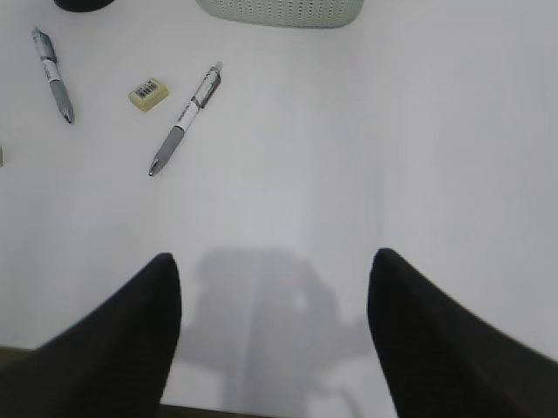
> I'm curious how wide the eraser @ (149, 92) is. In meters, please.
Maybe 0.024 meters.
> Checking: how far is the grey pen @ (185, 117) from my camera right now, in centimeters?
I'd say 40.4 centimeters.
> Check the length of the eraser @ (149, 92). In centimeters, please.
Somewhere around 3.5 centimeters.
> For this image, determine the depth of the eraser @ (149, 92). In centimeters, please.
41.5 centimeters or so.
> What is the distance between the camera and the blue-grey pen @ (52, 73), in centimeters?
The camera is 42.8 centimeters from the blue-grey pen @ (52, 73).
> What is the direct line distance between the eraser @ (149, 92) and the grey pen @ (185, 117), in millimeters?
Close to 46 millimeters.
